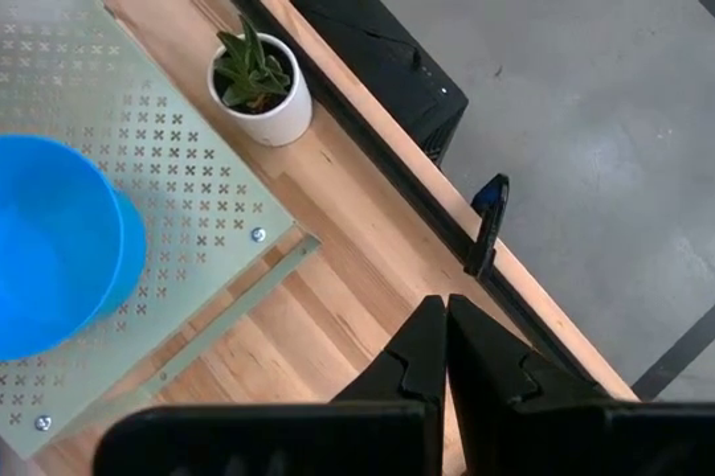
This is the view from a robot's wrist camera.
In reality, the small potted plant at (257,81) is 10 centimetres wide.
Weighing the blue bowl at (60,225) against the small potted plant at (257,81) for camera distance, the nearer is the blue bowl.
